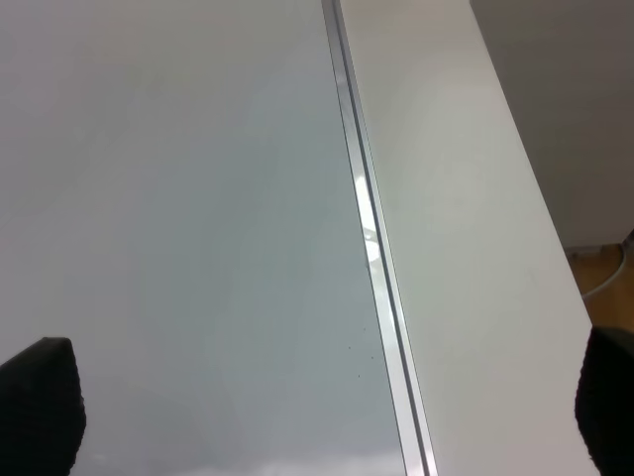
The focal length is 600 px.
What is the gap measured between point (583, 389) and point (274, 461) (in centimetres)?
24.7

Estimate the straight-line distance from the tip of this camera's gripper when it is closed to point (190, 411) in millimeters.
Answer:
252

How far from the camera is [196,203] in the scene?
44.2 centimetres

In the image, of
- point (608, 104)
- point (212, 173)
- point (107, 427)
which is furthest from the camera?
point (608, 104)

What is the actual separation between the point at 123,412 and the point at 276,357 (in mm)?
93

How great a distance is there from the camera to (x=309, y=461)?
0.34 m

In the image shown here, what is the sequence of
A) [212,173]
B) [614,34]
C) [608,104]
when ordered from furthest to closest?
[608,104]
[614,34]
[212,173]

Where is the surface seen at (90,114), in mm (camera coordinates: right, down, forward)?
(-182, -99, 485)

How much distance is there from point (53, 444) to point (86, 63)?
47.7 centimetres

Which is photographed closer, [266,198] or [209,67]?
[266,198]

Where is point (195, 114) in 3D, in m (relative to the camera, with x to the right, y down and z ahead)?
(-0.101, -0.101, 0.494)

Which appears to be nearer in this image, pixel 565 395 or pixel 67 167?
pixel 565 395

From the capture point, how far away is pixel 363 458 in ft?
1.12

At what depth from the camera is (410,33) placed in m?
0.59

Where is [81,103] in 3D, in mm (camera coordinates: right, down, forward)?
(-191, -109, 490)

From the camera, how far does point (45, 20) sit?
551mm

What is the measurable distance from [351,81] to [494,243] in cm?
19.5

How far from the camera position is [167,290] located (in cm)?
39.7

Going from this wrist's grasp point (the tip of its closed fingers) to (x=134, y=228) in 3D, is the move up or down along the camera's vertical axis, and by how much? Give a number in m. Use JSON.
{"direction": "up", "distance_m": 0.037}

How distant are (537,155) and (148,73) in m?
0.86

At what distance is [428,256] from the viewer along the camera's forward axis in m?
0.43

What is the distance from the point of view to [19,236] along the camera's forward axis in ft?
1.35

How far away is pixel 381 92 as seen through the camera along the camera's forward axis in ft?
1.75

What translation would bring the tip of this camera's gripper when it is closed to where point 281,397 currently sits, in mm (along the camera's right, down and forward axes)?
(-25, 64, 239)

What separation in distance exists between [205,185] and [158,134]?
0.07 m

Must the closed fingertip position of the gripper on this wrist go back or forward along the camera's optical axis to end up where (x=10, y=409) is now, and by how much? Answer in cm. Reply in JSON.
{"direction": "back", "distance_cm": 2.7}
